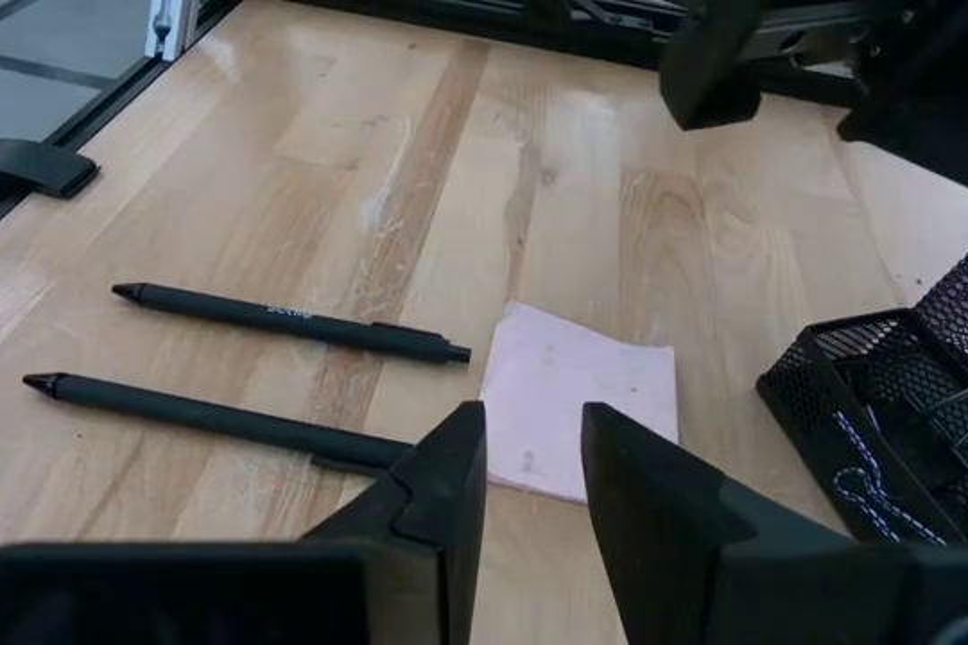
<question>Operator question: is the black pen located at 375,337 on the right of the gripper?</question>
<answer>no</answer>
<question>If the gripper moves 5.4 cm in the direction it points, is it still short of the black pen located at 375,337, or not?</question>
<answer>yes</answer>
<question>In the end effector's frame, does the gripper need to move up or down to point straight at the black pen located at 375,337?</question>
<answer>down</answer>
